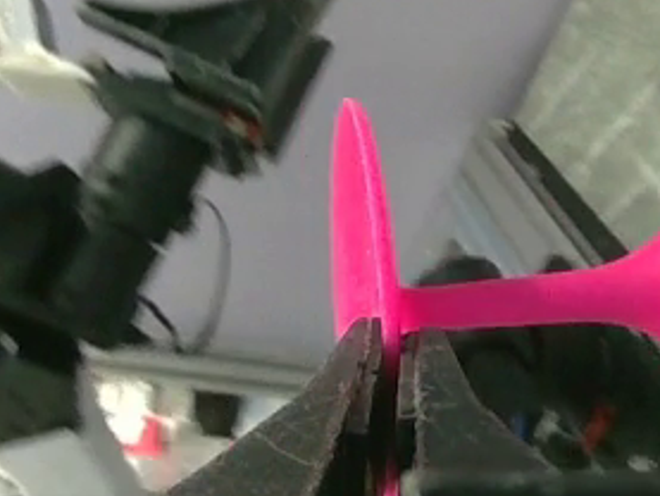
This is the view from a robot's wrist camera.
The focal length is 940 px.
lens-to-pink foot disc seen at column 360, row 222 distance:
7 inches
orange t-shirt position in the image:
Orange t-shirt not visible
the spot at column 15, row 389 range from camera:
19 inches
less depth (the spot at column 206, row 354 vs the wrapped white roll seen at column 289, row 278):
Not in this picture
